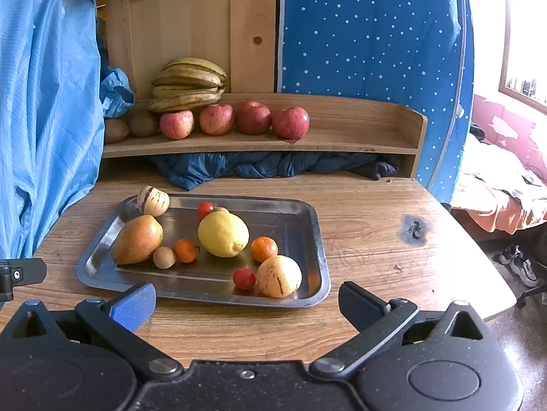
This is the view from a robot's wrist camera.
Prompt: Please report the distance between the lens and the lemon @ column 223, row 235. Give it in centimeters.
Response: Around 31.6 centimeters

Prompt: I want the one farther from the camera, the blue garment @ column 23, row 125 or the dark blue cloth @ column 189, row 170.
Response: The dark blue cloth

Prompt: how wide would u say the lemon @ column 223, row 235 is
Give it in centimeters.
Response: Around 5.8 centimeters

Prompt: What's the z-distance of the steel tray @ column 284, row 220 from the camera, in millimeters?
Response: Around 407 millimeters

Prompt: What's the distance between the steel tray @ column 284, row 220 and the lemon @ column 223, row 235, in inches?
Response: Around 4.8 inches

